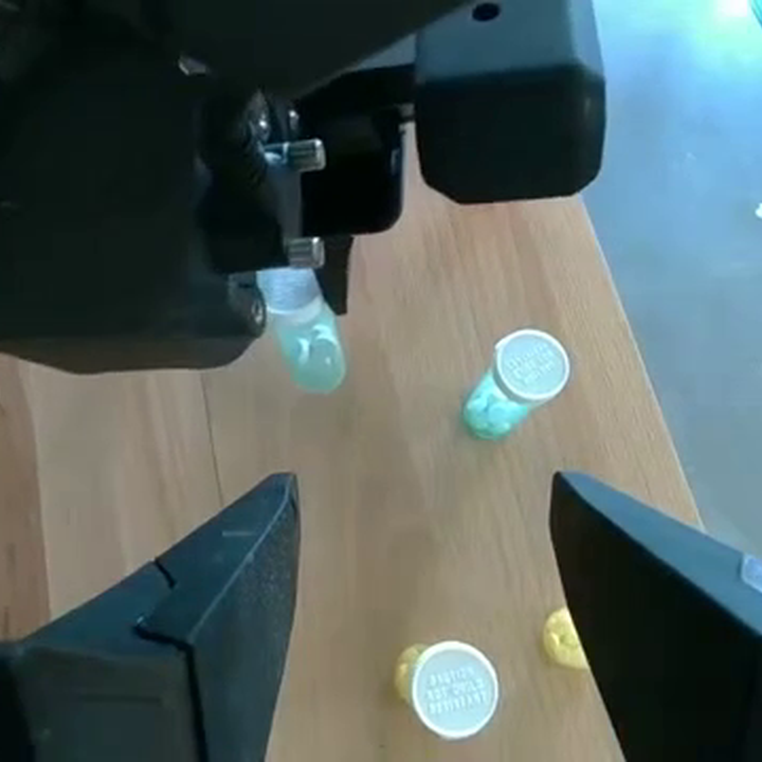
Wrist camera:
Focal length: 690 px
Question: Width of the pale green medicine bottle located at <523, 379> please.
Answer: approximately 2.1 cm

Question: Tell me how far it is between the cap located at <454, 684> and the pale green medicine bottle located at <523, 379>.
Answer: approximately 10.2 cm

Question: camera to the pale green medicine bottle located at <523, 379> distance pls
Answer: approximately 23.9 cm

